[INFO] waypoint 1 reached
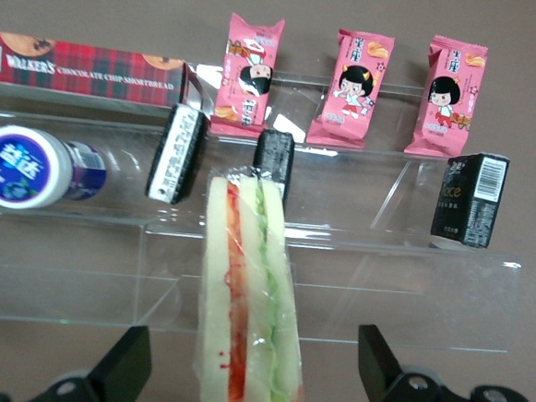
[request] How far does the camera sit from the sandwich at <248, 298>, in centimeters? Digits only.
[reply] 19.0
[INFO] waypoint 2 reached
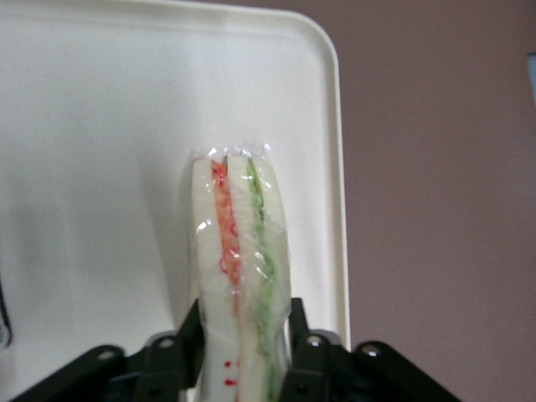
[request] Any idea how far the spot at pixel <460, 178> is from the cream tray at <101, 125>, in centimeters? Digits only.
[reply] 26.8
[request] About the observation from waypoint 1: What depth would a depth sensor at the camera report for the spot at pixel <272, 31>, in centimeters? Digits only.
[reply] 34.5
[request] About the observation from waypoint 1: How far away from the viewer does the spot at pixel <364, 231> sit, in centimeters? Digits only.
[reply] 41.5
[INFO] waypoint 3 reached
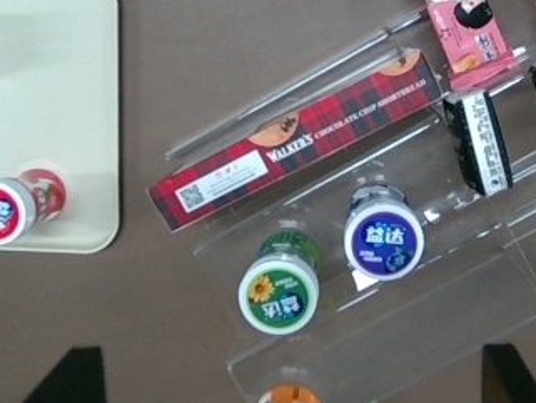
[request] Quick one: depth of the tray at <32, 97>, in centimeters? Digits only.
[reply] 62.9
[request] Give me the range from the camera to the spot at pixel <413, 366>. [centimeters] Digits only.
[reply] 62.1
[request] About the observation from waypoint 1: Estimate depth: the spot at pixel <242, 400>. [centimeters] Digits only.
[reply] 16.0
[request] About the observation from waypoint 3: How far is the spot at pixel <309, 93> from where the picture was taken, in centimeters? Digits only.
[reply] 58.8
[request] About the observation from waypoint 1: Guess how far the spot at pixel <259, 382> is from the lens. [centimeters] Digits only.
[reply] 16.5
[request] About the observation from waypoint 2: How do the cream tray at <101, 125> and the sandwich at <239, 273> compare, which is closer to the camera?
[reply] sandwich
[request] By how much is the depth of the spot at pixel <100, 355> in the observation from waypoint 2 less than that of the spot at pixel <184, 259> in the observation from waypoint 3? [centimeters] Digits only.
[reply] 54.3
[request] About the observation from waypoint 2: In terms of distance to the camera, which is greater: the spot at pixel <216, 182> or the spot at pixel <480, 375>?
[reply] spot at pixel <480, 375>
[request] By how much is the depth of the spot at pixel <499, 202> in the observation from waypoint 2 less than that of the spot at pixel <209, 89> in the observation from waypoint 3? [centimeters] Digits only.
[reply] 33.0
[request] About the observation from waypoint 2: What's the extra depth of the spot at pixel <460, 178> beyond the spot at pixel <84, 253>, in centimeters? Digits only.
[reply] 7.4
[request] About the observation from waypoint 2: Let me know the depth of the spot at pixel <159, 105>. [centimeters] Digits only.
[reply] 20.0
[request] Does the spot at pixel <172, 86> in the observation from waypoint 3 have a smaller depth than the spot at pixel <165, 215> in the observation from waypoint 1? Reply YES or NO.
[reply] NO
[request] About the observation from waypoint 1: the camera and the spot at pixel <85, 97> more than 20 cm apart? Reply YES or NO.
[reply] YES
